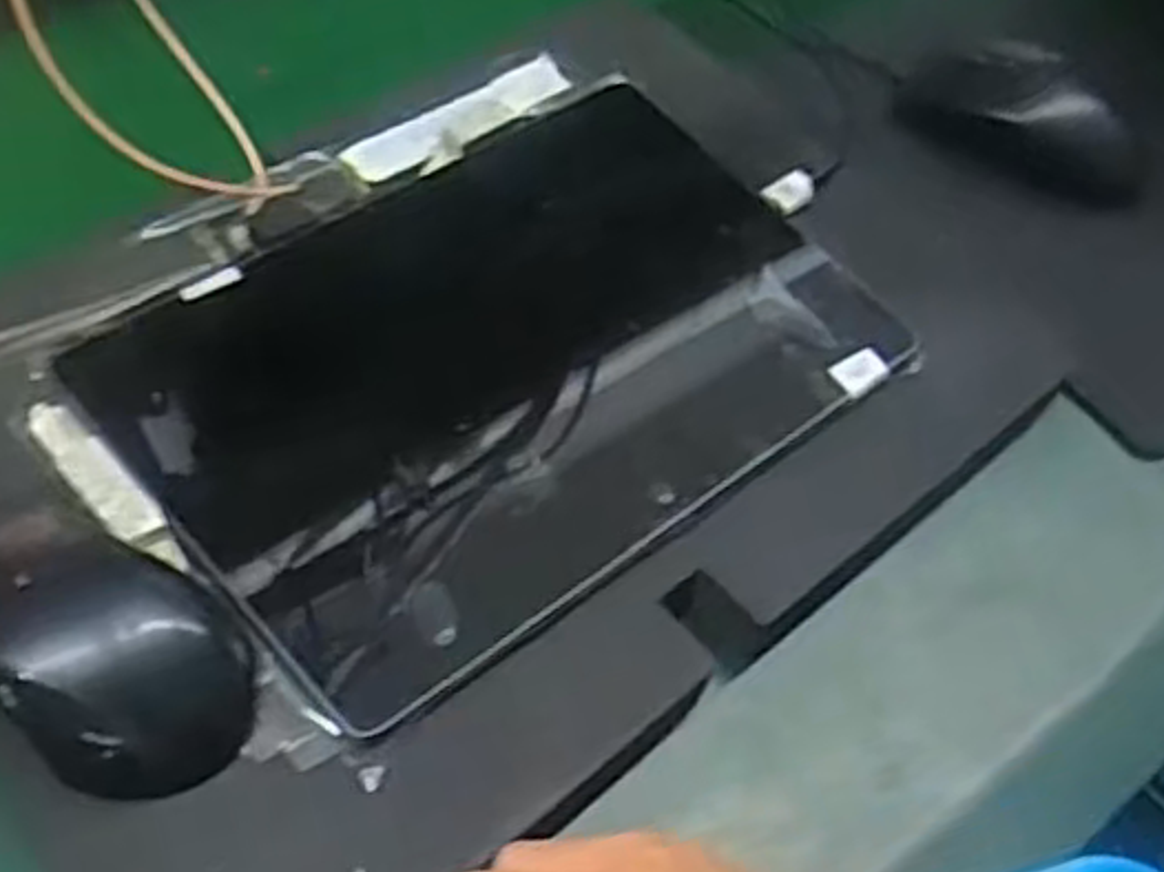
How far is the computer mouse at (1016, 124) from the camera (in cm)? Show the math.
Endpoints: (901, 76), (1141, 183)
Real size ≈ 12.3 cm
Size in the image = sqrt((1141 - 901)^2 + (183 - 76)^2) = 263 px
Focal length ≈ 1350 px
Distance from the camera = focal length * real size / size in the image = 1350 * 12.3 / 263 = 63.1 cm
